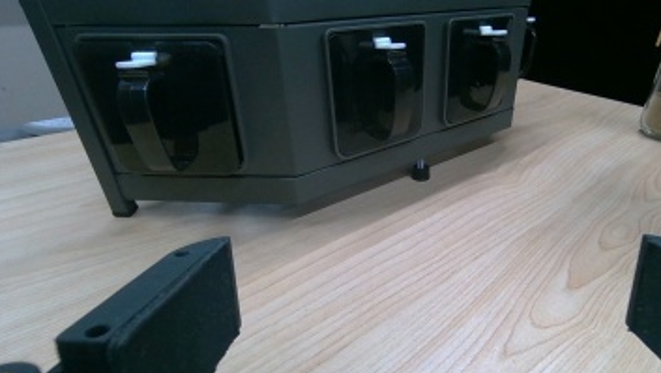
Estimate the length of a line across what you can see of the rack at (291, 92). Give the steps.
Physical size ~ 33.7 cm
Opposite edges: (68, 108), (514, 108)
Size in the image = 514 - 68 = 446 px
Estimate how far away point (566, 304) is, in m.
0.217
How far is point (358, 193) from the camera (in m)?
0.318
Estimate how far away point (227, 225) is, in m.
0.272
